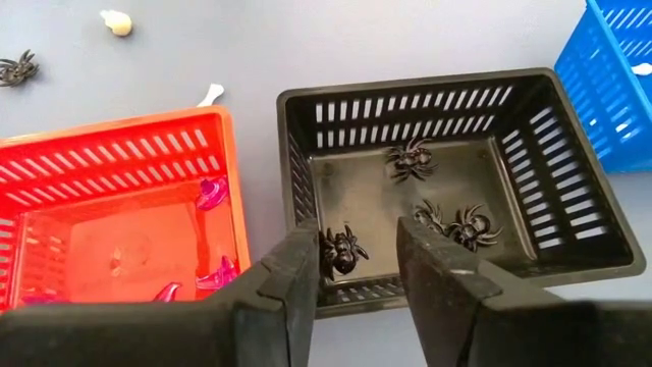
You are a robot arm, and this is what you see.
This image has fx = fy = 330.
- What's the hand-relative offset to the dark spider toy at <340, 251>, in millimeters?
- Move 1 mm to the left, 49 mm down and 72 mm forward.
